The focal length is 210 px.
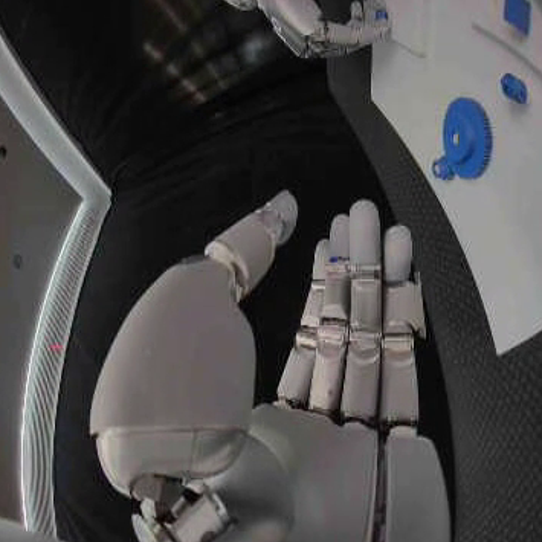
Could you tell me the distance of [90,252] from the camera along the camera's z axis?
117.9 cm

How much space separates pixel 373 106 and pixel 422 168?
0.18m

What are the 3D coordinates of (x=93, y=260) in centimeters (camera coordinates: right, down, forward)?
(-127.4, -8.2, 114.7)

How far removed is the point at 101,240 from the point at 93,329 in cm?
60.8

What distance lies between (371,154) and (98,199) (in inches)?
72.40

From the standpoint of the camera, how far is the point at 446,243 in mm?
200

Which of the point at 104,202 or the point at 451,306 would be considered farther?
the point at 104,202

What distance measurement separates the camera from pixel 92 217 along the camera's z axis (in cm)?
121.0

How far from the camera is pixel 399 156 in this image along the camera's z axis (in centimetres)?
28.5

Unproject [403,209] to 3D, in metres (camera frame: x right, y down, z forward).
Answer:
(0.233, -0.089, 0.313)

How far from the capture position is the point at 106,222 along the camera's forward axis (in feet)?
4.23

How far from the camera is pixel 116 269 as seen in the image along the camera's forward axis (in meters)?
1.01

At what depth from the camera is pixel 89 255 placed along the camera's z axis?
3.815 feet

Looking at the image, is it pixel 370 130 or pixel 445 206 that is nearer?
pixel 445 206

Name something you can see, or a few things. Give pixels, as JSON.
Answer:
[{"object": "blue gear", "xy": [463, 129]}]

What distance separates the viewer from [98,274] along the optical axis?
106.0 centimetres

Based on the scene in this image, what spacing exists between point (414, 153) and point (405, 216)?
0.10 meters

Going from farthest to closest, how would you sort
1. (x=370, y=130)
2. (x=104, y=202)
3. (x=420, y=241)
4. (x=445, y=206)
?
(x=104, y=202), (x=370, y=130), (x=420, y=241), (x=445, y=206)
